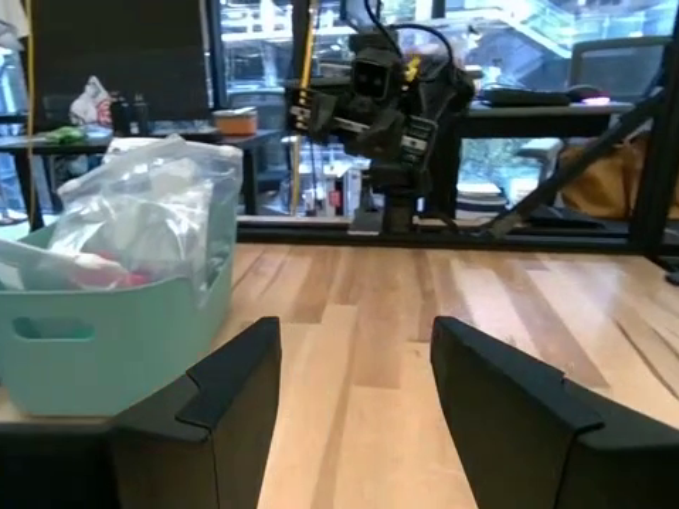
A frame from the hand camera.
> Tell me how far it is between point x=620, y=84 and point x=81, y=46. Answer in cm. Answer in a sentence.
I get 340 centimetres.
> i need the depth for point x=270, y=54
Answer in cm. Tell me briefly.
346 centimetres.
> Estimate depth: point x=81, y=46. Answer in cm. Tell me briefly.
Approximately 323 centimetres.
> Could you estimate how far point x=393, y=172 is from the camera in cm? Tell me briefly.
Close to 71 centimetres.
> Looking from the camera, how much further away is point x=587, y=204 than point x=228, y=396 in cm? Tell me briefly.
Close to 167 centimetres.
